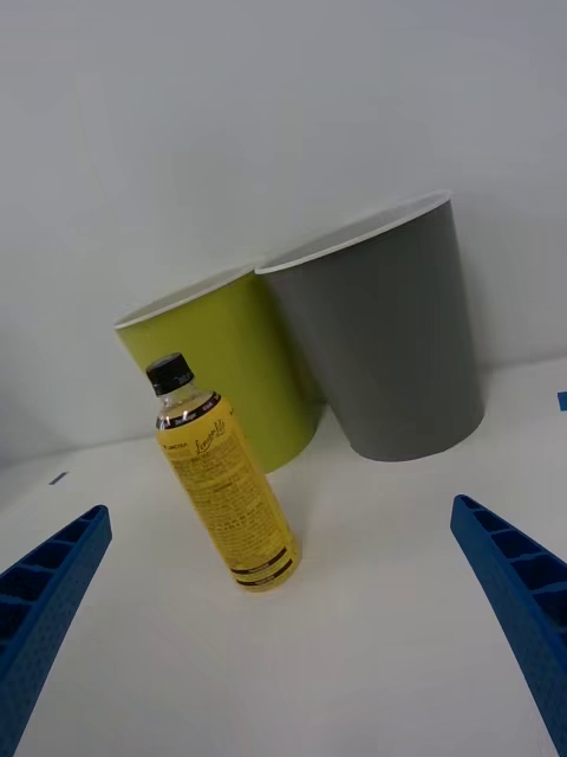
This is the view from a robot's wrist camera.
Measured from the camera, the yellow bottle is 13.8 inches away.
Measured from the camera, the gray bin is 16.5 inches away.
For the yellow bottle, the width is 2.3 inches.
